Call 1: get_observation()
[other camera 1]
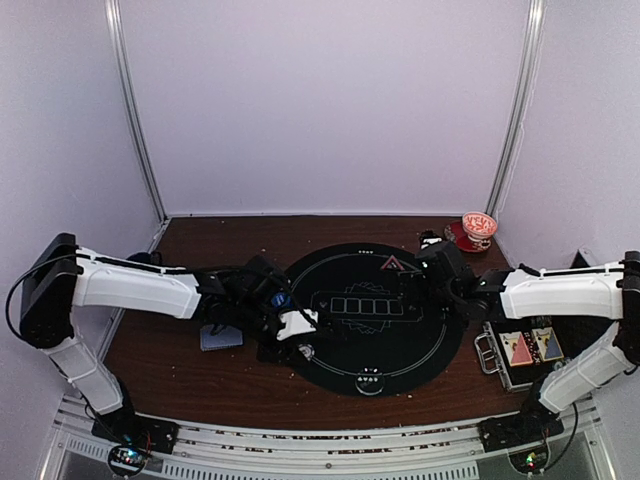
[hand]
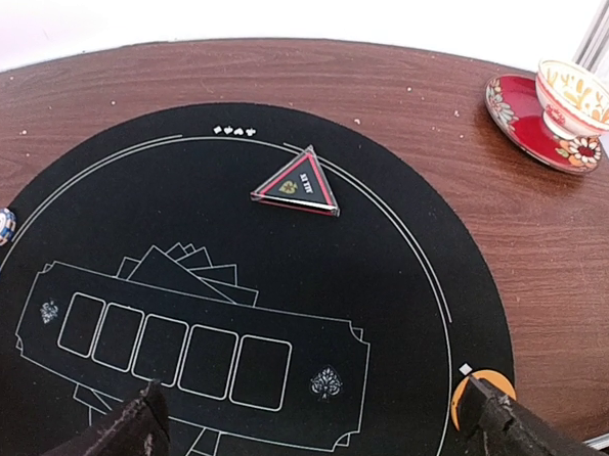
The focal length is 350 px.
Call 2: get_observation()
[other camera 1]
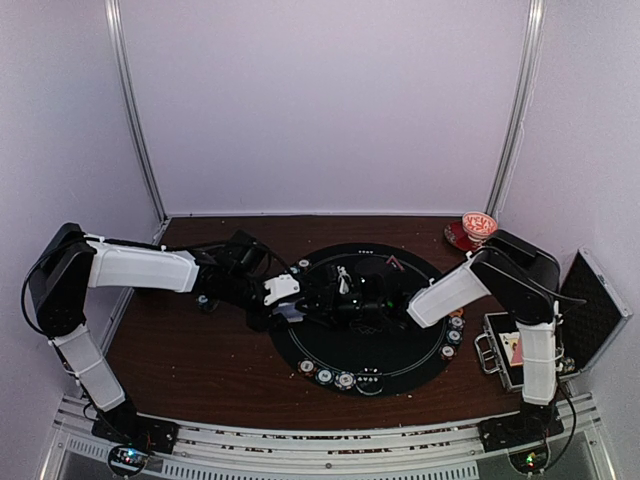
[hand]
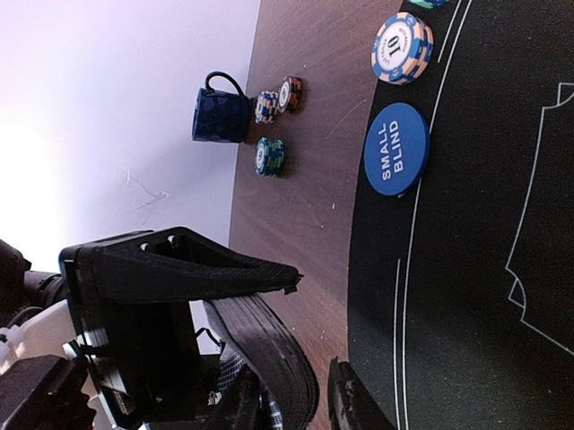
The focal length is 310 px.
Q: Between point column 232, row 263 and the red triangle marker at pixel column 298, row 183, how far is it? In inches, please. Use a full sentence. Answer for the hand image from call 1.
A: In the real scene, the red triangle marker at pixel column 298, row 183 and point column 232, row 263 are separated by 3 inches, point to point.
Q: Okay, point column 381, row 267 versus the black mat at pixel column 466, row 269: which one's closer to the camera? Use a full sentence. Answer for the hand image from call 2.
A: Comparing point column 381, row 267 with the black mat at pixel column 466, row 269, the nearer to the camera is the black mat at pixel column 466, row 269.
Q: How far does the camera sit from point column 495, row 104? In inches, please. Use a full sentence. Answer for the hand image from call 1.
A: Seen from the camera, point column 495, row 104 lies at a depth of 13 inches.
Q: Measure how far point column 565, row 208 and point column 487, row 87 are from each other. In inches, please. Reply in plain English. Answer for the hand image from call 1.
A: Straight-line distance, point column 565, row 208 to point column 487, row 87: 6 inches.
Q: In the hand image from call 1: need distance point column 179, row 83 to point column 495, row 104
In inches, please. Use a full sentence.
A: Point column 179, row 83 and point column 495, row 104 are 14 inches apart.
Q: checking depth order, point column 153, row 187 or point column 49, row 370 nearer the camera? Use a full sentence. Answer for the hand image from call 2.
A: Of point column 153, row 187 and point column 49, row 370, the lower depth value goes to point column 49, row 370.
